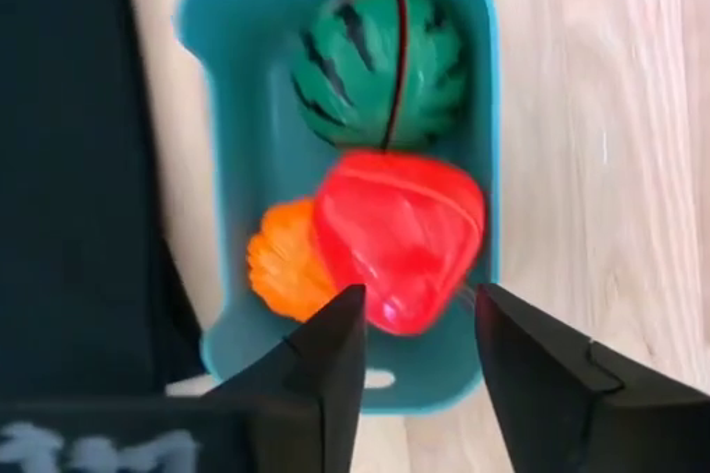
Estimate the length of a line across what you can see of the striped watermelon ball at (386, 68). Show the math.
Actual size ≈ 5.9 cm
Edges: (292, 68), (466, 68)
Apparent size = 466 - 292 = 174 px
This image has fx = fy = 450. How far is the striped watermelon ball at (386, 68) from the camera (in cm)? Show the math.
Distance = focal length · actual size / apparent size = 450 · 5.9 / 174 = 15.3 cm
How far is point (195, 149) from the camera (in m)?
0.211
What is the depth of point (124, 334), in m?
0.205
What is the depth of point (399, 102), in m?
0.145
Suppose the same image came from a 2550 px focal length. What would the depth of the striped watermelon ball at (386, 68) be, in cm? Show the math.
Distance = focal length · actual size / apparent size = 2550 · 5.9 / 174 = 86.5 cm
